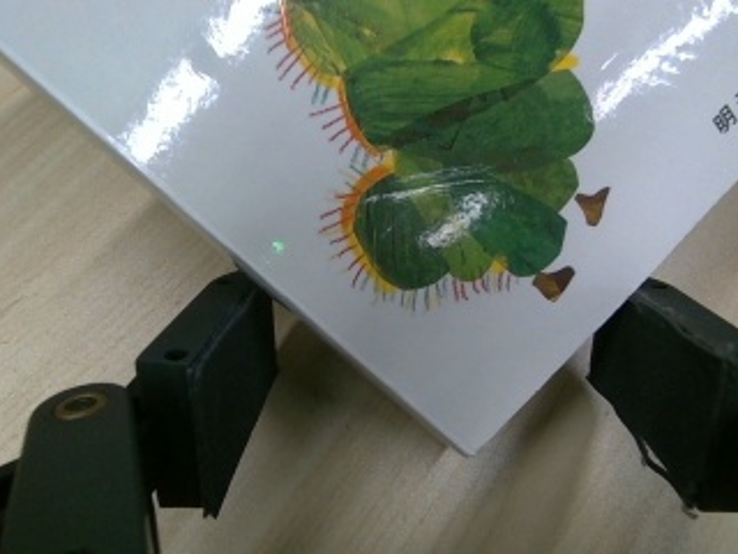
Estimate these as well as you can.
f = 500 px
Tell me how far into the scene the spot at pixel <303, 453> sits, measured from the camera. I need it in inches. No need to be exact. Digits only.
4
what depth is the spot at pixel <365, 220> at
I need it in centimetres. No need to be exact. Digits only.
7
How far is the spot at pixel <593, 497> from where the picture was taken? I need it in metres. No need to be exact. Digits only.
0.10
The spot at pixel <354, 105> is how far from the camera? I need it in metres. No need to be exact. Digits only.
0.07
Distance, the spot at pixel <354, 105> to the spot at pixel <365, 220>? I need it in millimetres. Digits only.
16
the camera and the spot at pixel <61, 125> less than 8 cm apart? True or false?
False.
